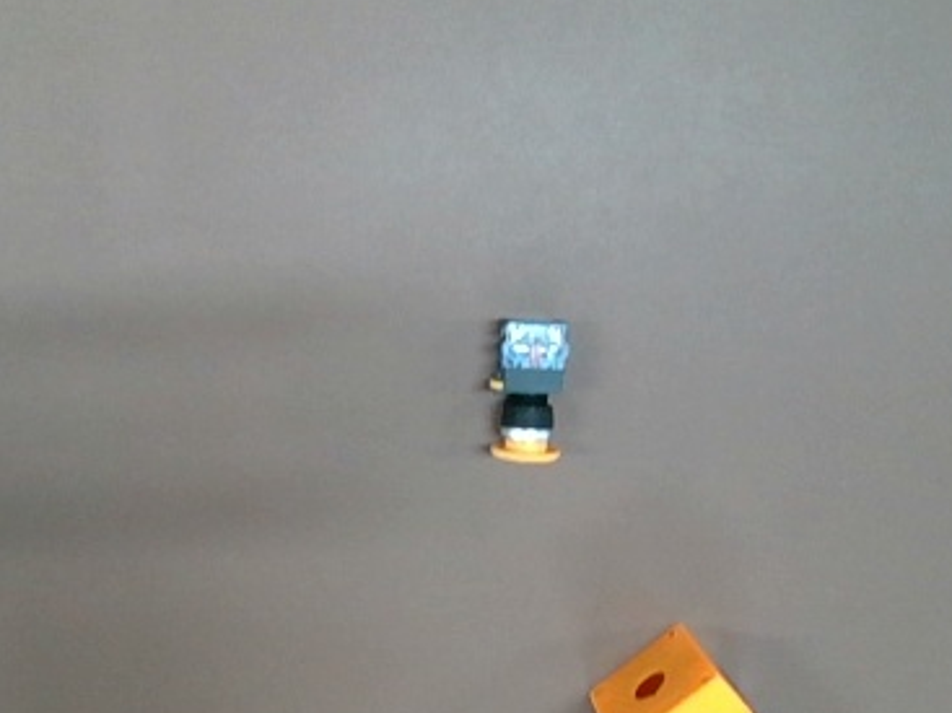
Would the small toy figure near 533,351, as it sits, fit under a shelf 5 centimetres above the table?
Yes
